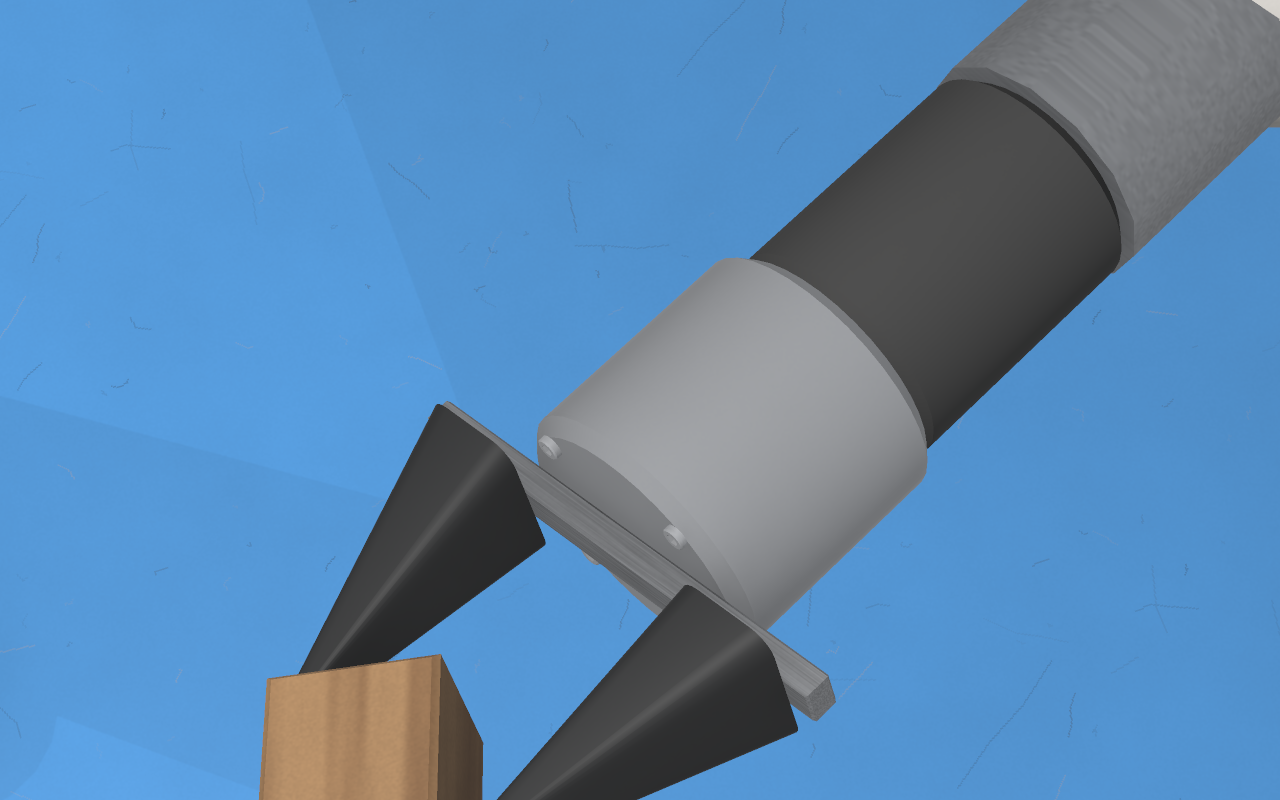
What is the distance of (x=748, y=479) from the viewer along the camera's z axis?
583 millimetres

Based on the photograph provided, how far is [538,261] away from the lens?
30.04 inches

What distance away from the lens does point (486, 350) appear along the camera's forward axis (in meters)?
0.754

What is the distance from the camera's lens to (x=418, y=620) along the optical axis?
0.609 meters

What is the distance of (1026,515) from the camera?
739 millimetres

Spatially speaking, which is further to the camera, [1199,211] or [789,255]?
[1199,211]

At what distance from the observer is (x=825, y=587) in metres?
0.732

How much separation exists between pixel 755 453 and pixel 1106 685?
17.1 centimetres

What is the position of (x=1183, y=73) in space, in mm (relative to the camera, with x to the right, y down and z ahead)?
(105, -63, 625)

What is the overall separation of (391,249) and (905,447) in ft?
0.660

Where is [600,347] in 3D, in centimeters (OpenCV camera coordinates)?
(-0.9, -1.2, 75.5)

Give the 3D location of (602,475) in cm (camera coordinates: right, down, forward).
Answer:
(-0.7, 1.4, 59.2)

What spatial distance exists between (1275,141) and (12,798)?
0.333 metres

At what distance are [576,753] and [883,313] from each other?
101mm

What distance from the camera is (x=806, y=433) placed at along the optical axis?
588mm

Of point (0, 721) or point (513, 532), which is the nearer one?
point (513, 532)

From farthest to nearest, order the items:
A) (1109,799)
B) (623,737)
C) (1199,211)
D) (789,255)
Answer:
1. (1199,211)
2. (1109,799)
3. (789,255)
4. (623,737)

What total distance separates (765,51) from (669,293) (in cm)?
6.8

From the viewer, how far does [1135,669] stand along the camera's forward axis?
72.5 centimetres

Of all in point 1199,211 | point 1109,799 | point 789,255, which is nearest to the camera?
point 789,255

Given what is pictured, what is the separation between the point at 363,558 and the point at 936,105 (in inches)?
5.55

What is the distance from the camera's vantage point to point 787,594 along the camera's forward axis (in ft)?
1.957
